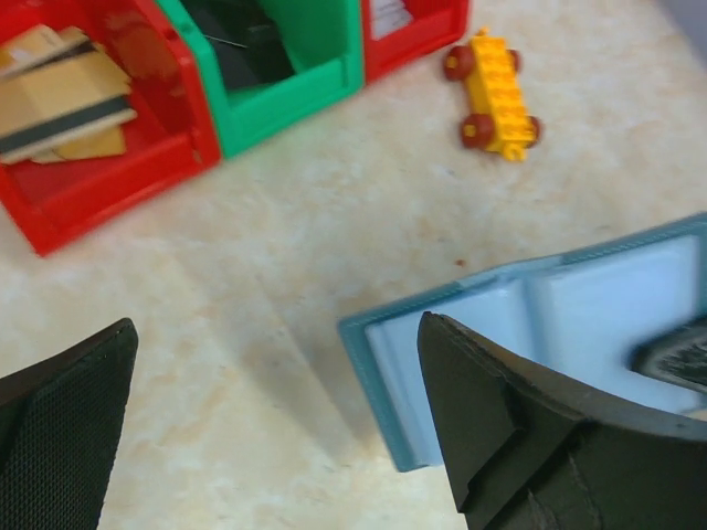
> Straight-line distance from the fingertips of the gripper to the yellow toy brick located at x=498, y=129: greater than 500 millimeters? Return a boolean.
false
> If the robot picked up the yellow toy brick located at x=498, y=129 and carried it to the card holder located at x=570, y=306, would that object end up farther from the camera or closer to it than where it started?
closer
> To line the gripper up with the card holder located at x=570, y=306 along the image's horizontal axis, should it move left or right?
right
